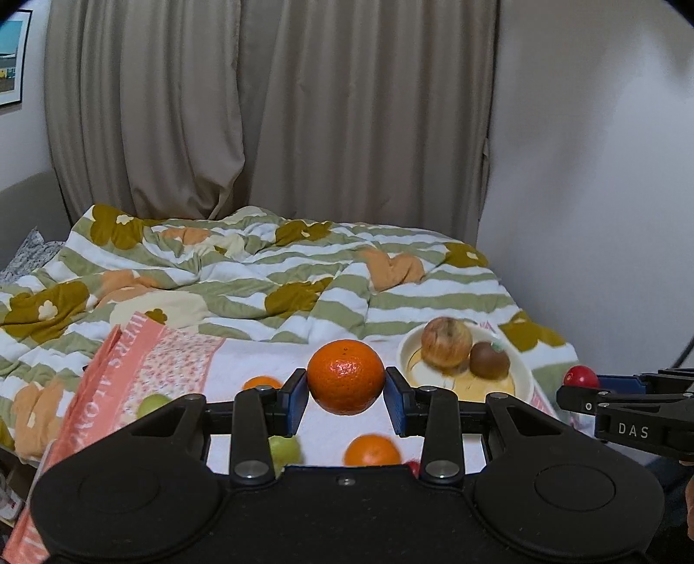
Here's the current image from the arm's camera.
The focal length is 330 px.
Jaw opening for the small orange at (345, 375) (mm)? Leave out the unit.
35
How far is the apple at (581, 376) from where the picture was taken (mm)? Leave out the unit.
192
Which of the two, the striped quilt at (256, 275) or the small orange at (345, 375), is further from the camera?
striped quilt
